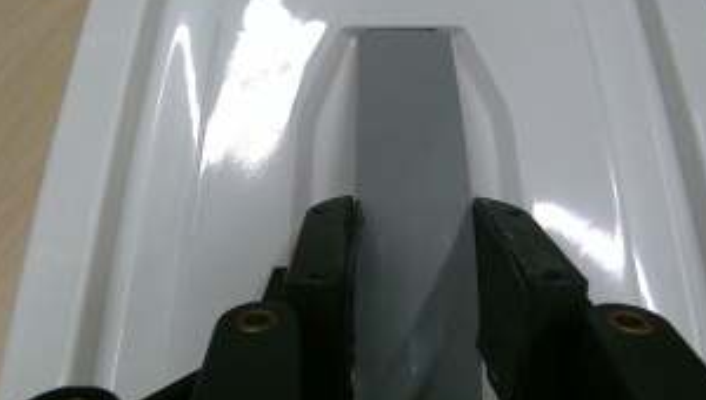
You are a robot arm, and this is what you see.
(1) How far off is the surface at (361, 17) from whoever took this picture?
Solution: About 14.7 centimeters from the camera.
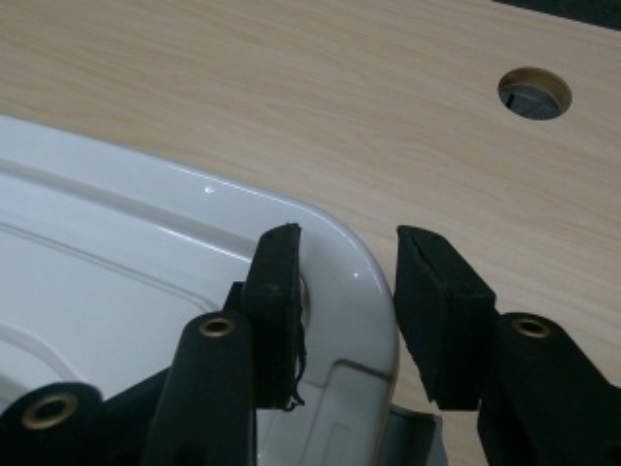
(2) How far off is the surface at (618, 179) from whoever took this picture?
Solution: About 26.3 centimeters from the camera.
